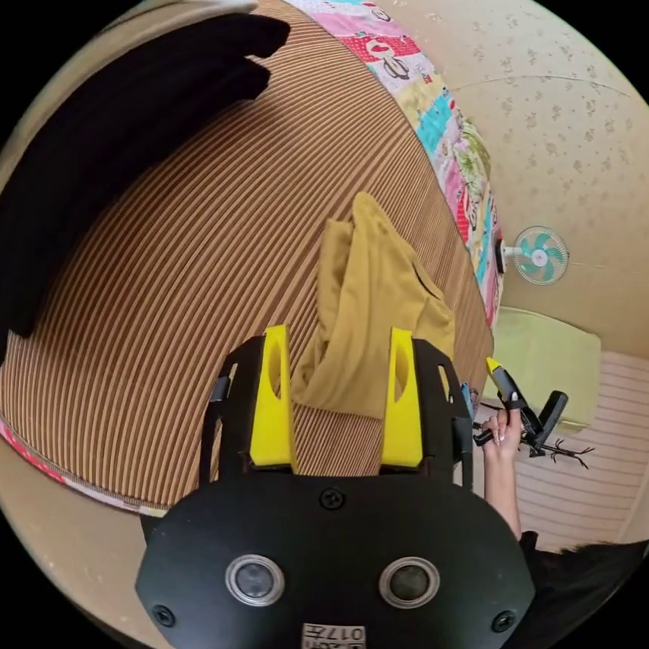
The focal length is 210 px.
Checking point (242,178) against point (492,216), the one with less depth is point (242,178).
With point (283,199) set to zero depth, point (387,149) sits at 9.3 cm.
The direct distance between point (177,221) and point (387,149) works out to 36.8 cm.
